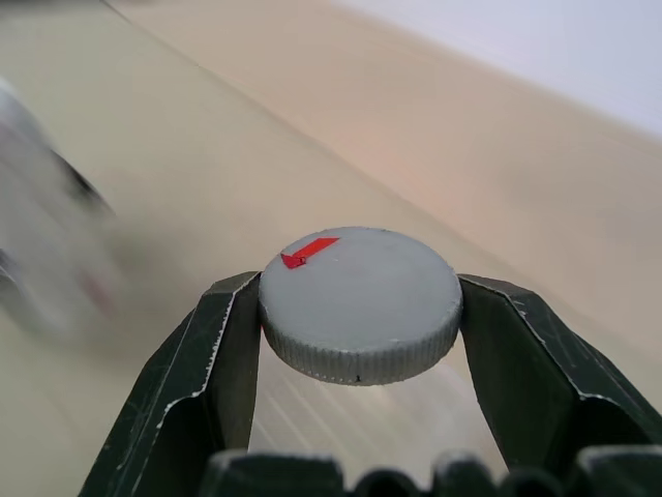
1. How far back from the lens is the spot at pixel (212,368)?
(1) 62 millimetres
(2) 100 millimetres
(1) 62 millimetres
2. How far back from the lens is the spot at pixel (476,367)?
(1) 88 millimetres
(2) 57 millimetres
(1) 88 millimetres
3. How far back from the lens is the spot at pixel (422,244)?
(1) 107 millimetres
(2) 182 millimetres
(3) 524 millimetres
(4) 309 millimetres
(1) 107 millimetres
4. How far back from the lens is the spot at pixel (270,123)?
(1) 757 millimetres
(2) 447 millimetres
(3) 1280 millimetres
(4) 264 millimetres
(2) 447 millimetres
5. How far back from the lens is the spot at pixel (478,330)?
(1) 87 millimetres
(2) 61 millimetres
(1) 87 millimetres
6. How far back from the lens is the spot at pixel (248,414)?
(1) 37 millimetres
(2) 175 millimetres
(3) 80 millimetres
(3) 80 millimetres
